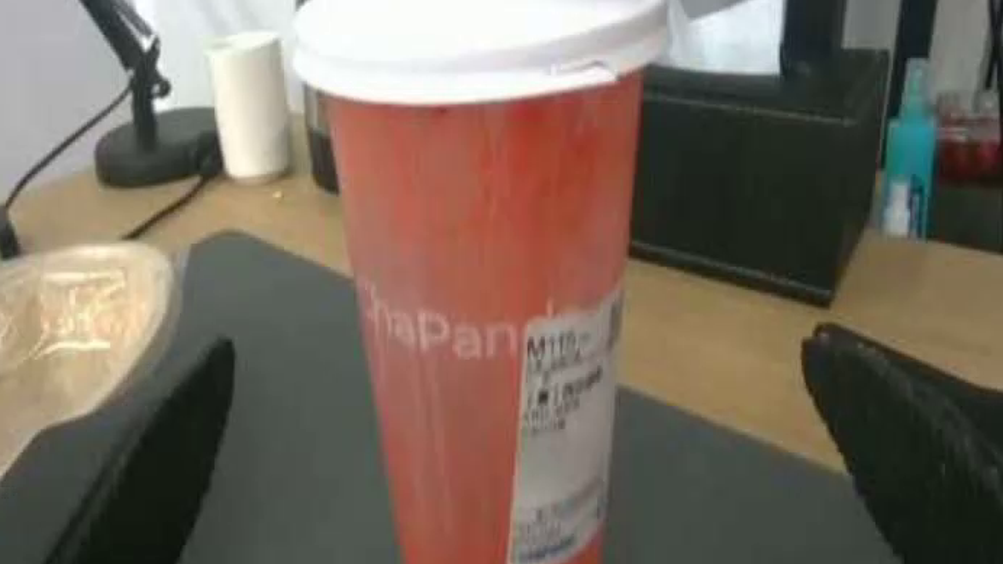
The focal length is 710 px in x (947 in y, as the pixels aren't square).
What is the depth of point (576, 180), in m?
0.148
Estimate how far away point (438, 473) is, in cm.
18.1
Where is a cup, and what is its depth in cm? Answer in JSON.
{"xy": [248, 63], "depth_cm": 64.6}
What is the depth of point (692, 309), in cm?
44.4
